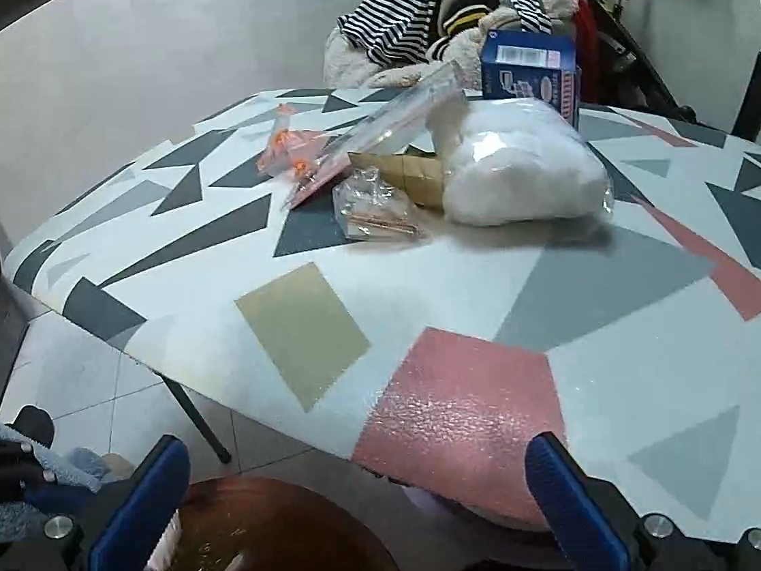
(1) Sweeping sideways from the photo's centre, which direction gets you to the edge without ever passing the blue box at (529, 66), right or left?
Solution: Left
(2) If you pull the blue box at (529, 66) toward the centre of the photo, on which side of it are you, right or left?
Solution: Left
